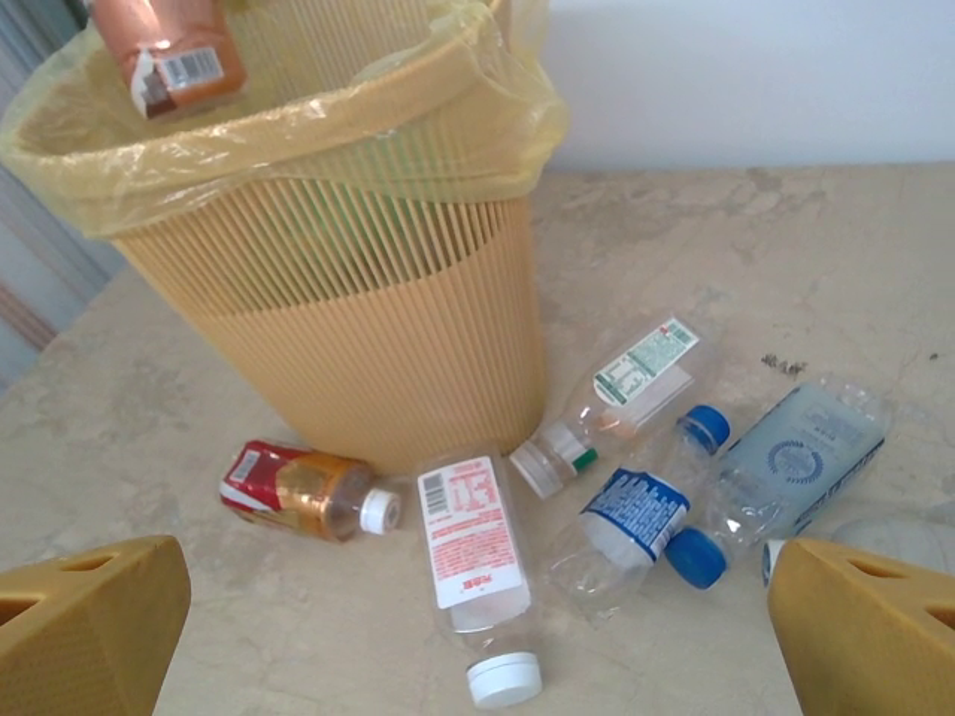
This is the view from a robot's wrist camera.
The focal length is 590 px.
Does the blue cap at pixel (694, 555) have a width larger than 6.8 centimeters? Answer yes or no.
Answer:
No
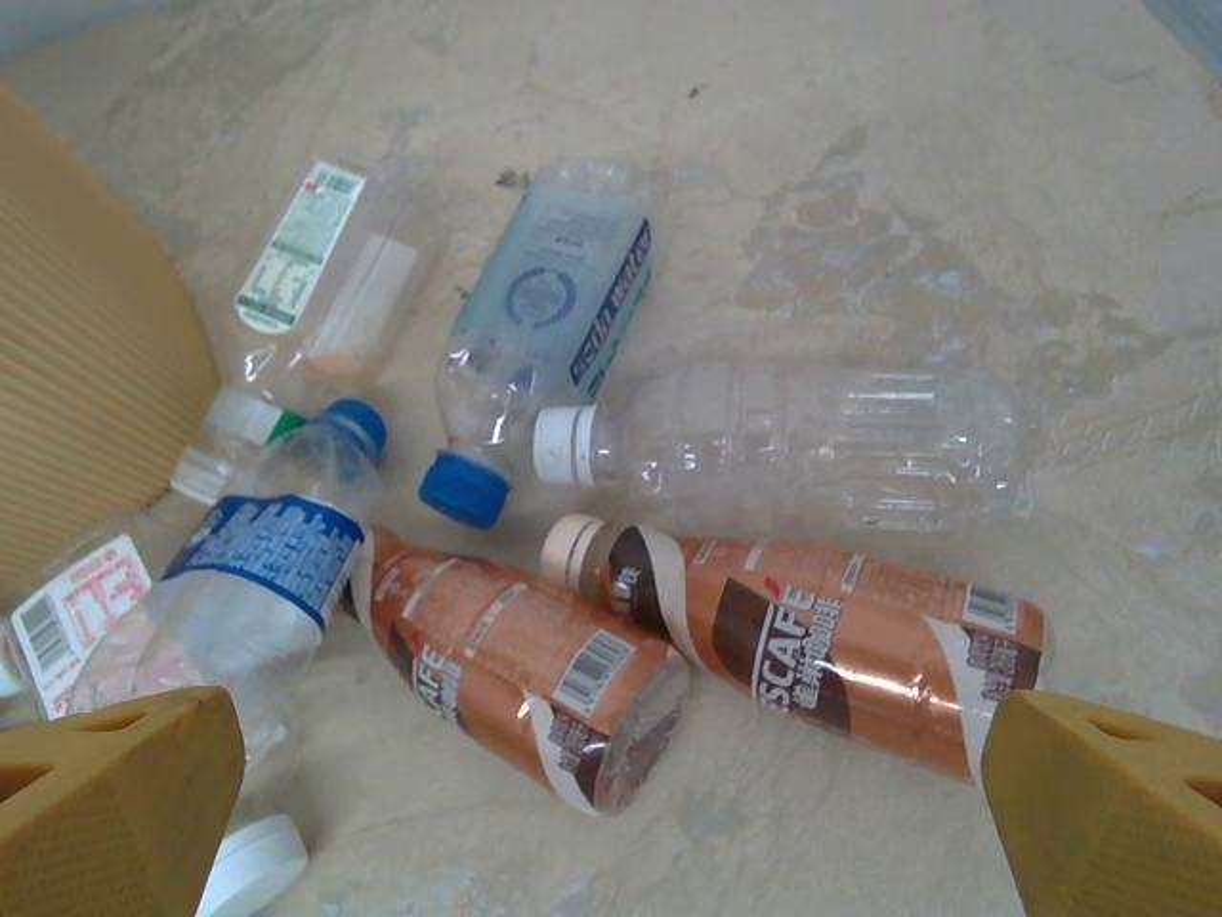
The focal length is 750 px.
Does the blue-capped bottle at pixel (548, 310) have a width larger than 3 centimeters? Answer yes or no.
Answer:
Yes
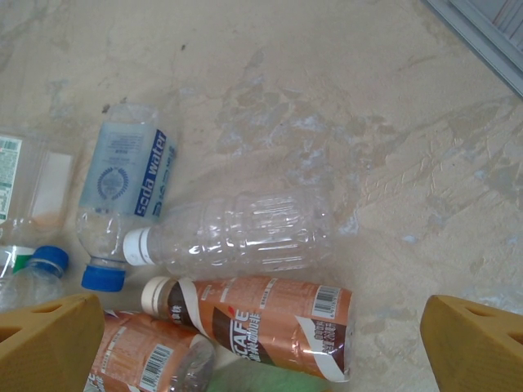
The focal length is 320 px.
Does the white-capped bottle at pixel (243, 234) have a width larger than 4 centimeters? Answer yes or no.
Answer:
Yes
